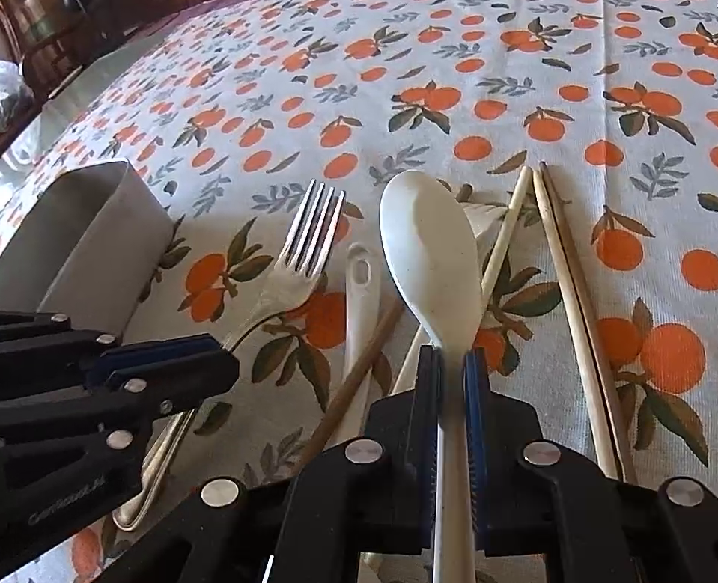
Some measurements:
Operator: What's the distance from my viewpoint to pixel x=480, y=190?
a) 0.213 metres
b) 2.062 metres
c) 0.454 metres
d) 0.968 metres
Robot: a
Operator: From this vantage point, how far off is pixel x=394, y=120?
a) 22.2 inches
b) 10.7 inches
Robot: b
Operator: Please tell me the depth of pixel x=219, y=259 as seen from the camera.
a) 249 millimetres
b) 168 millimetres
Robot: a
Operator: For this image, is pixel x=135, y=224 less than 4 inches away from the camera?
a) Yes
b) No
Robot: b
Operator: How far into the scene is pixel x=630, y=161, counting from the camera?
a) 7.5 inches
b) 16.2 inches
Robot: a
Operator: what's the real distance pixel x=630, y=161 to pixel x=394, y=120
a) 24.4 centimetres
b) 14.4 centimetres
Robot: b
